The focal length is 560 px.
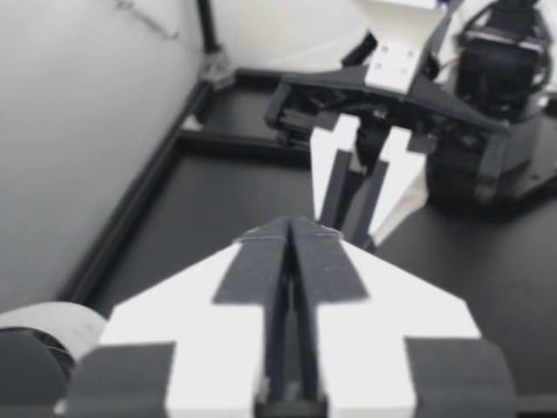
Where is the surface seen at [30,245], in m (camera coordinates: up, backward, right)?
(-0.036, -0.505, -0.242)

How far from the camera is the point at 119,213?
61.6cm

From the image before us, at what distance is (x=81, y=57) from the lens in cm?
53.4

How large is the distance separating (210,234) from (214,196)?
0.06 meters

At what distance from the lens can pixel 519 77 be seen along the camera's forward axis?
0.53 metres

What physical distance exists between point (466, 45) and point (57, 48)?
0.39 m

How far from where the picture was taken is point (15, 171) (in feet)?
1.57

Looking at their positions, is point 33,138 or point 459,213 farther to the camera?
point 459,213

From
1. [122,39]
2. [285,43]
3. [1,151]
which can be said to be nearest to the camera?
[1,151]

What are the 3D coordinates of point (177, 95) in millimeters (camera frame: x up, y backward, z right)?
(140, -705, -151)

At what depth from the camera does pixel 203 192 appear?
665mm

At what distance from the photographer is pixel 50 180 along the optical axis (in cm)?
51.8

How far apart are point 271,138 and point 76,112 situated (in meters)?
0.23

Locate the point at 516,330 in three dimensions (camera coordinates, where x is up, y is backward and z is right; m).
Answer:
(-0.118, -0.521, 0.207)

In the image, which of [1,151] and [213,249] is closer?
[1,151]

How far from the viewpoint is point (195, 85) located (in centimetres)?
73.9

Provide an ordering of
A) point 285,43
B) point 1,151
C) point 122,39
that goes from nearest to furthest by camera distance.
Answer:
point 1,151
point 122,39
point 285,43

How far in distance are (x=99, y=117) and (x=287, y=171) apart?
226 mm

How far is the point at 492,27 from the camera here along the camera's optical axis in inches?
21.10

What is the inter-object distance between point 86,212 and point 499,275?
0.43 meters

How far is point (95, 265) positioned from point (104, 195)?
0.08m

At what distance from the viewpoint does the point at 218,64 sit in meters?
0.74

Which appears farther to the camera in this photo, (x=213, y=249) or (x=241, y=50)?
(x=241, y=50)
